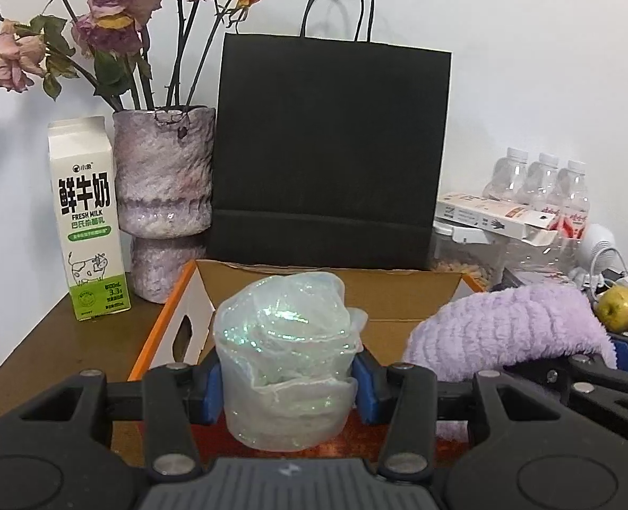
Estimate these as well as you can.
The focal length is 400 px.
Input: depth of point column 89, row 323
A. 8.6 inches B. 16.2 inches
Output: B
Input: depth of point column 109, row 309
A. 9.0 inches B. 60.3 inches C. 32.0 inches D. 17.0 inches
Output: D
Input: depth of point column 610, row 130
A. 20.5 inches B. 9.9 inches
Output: A
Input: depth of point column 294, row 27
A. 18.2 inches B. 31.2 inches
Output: A
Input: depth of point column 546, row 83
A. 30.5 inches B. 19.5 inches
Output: B
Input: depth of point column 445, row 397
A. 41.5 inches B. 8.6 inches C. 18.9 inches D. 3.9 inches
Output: D
